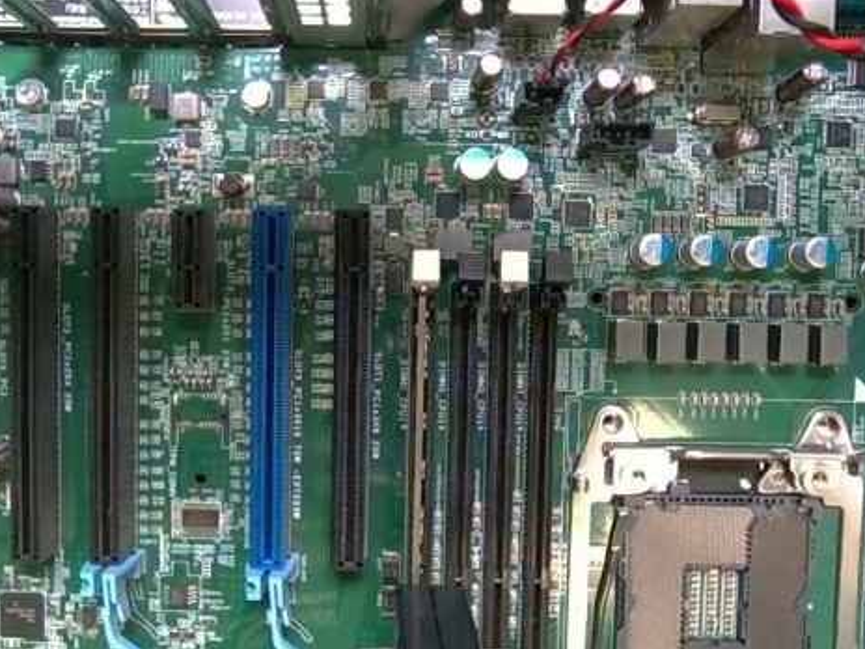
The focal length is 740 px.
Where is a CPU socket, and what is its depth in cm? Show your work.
Location: (716, 575)
Endpoints: (567, 571), (860, 577)
Apparent span = sqrt((860 - 567)**2 + (577 - 571)**2) = 293 px
True span ~ 7.8 cm
Depth = focal length * true span / apparent span = 740 * 7.8 / 293 = 19.7 cm
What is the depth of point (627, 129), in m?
0.180
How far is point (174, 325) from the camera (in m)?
0.192
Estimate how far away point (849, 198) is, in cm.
18.9
